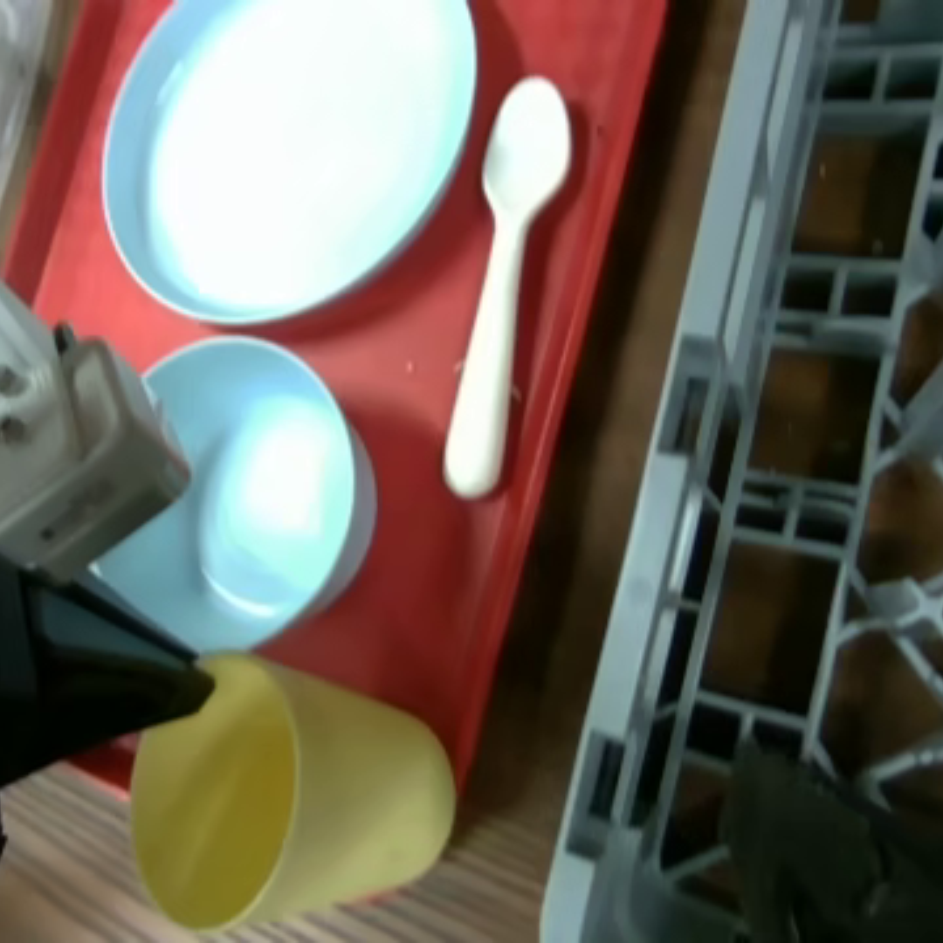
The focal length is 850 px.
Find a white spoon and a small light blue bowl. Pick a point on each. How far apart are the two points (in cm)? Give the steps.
White spoon: at (527, 158), depth ≈ 32.0 cm
Small light blue bowl: at (242, 561), depth ≈ 35.1 cm
Gap across the image ≈ 19.2 cm
Depth gap = 35.1 - 32.0 = 3.1 cm
Distance = sqrt(gap across the image^2 + depth gap^2) = sqrt(19.2^2 + 3.1^2) = 19.4 cm
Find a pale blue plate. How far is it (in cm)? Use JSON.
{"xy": [294, 100], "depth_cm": 38.2}
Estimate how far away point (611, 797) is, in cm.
21.0
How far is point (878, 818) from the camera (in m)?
0.073
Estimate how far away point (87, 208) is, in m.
0.433
